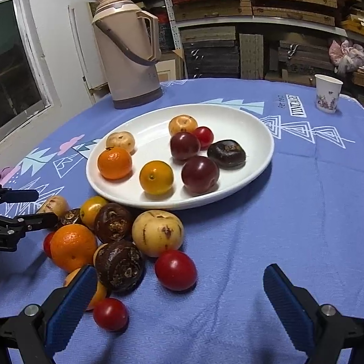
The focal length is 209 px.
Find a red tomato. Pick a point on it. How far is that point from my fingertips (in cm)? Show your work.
Where the fingertips would meet: pixel (181, 266), depth ≈ 12.9 cm
Red tomato: pixel (175, 270), depth ≈ 14.7 cm
Ahead = object depth - fingertip depth = 14.7 - 12.9 = 1.8 cm
Right of the fingertips ≈ -0.4 cm
Down from the fingertips ≈ 0.8 cm
Straight-line distance = √(ahead² + right² + down²) = √(1.8² + (-0.4)² + 0.8²) = 2.0 cm
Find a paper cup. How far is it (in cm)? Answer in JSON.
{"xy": [328, 93], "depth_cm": 32.8}
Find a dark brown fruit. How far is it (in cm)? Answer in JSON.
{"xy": [119, 266], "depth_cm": 15.0}
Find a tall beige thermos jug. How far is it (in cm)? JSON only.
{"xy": [130, 50], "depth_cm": 40.6}
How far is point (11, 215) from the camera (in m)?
0.281
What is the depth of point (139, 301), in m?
0.159
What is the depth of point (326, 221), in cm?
17.6
